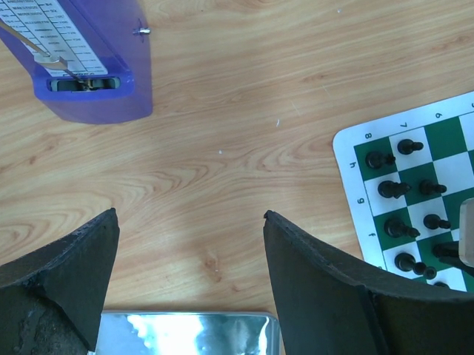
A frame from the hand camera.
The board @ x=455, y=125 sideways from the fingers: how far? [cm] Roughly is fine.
I'd say 26 cm right.
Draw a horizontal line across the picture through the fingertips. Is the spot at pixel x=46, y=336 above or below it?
The spot at pixel x=46, y=336 appears below the fingertips in the picture.
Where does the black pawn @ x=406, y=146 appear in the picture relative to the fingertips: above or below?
The black pawn @ x=406, y=146 appears above the fingertips in the picture.
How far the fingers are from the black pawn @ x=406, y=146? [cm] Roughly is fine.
Looks like 27 cm.
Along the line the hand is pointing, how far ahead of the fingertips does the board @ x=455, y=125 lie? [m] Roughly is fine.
Still 0.17 m.
